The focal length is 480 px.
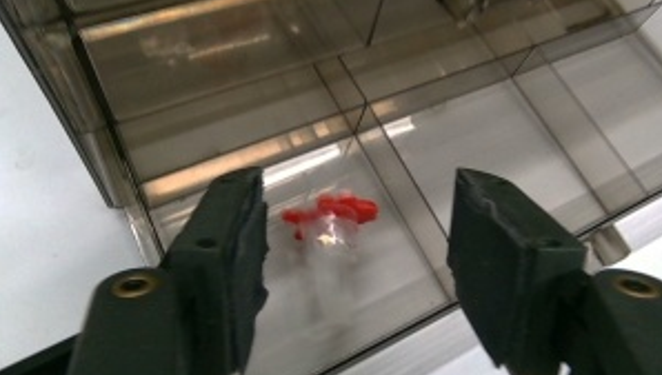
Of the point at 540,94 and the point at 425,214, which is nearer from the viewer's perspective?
the point at 425,214

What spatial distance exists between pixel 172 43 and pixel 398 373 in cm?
10.4

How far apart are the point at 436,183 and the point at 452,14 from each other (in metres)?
0.055

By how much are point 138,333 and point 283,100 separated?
0.120m

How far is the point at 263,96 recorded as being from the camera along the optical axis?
168mm

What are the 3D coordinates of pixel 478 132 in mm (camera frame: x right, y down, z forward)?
(54, -20, 178)

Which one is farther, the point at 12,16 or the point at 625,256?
the point at 625,256

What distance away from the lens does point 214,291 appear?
7.1cm

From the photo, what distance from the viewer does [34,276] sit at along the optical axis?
134 mm

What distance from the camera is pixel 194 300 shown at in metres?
0.072

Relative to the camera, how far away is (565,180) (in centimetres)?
17.4

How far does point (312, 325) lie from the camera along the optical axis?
13.8 centimetres

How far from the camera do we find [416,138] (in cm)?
17.2

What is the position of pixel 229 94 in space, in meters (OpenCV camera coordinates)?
(-0.035, -0.032, 0.166)

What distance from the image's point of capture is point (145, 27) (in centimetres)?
9.5

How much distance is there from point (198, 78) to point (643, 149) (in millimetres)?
168

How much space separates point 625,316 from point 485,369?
0.086 m

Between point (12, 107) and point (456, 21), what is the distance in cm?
14.2

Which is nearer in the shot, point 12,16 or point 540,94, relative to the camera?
point 12,16

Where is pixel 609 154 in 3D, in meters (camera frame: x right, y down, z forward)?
(0.105, -0.012, 0.182)

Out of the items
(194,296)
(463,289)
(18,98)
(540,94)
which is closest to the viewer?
(194,296)

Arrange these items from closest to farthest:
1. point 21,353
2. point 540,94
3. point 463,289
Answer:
point 463,289 → point 21,353 → point 540,94

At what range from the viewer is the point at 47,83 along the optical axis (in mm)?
93
